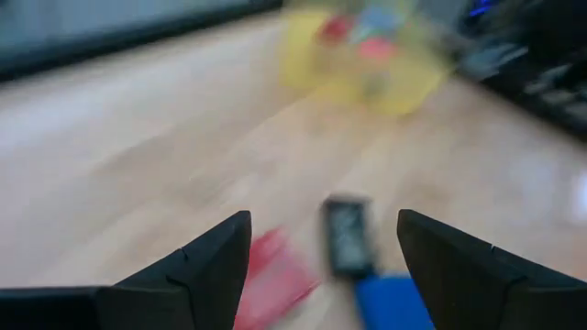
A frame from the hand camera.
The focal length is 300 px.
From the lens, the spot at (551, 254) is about 11.1 inches away.
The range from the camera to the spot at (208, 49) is 14.0 inches.
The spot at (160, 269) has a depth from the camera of 2.6 inches.
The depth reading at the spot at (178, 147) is 9.8 inches.
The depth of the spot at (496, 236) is 10.9 inches.
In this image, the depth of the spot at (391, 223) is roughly 10.1 inches.
